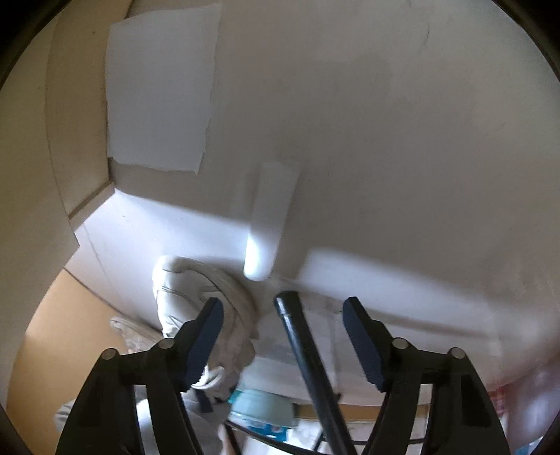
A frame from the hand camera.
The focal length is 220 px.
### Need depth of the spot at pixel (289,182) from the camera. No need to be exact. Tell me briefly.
Looking through the camera, the spot at pixel (289,182) is about 12 centimetres away.

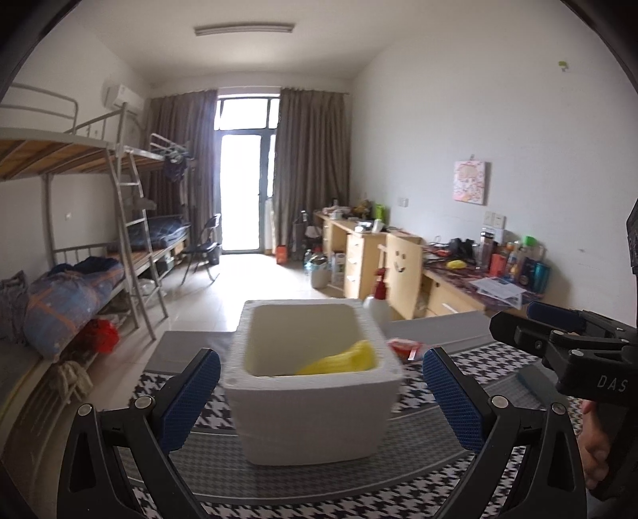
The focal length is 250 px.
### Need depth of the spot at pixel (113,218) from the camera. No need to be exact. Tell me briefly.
Looking through the camera, the spot at pixel (113,218) is about 236 centimetres away.

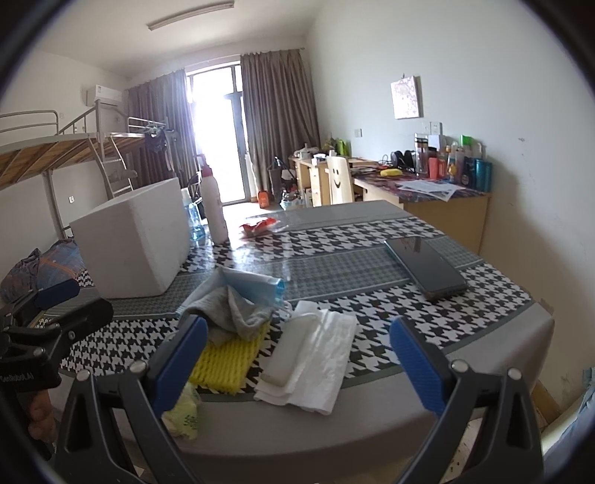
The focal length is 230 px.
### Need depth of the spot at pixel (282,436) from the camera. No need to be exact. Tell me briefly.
Looking through the camera, the spot at pixel (282,436) is about 13 centimetres away.

